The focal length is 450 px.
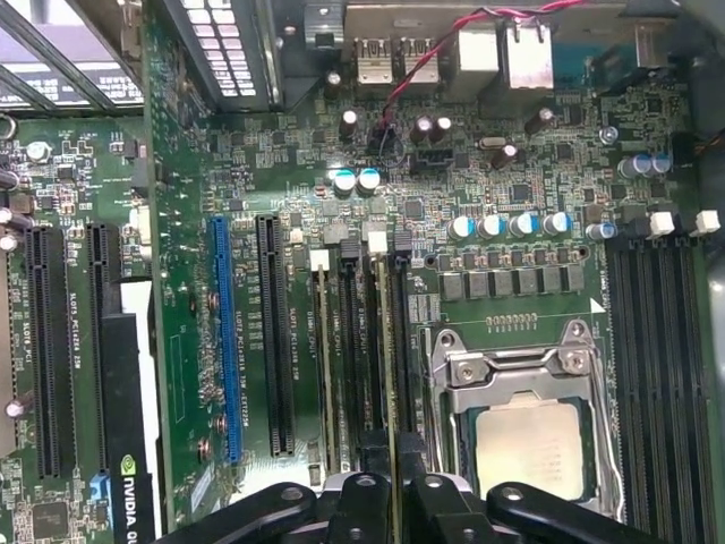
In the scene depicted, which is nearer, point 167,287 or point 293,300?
point 167,287

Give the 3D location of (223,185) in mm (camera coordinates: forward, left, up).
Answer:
(175, 53, 36)

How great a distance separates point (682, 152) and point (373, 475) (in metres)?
0.191

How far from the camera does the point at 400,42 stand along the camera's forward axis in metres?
0.166

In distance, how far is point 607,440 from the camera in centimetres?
18.3

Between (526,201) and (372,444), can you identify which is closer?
(372,444)

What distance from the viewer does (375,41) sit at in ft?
0.537

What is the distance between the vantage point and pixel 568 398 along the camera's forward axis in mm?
181

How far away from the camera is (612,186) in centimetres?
19.0

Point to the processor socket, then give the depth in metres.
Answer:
[527,438], 0.176 metres

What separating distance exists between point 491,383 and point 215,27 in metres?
0.153

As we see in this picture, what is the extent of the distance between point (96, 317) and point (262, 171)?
0.082 m

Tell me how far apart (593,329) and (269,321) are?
0.134m

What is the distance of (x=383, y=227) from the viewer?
176 millimetres

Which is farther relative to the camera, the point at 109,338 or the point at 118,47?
the point at 118,47

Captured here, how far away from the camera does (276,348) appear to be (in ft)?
0.564

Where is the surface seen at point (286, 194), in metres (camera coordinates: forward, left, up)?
(0.177, 0.029, 0.033)

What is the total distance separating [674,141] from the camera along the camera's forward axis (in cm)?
19.5
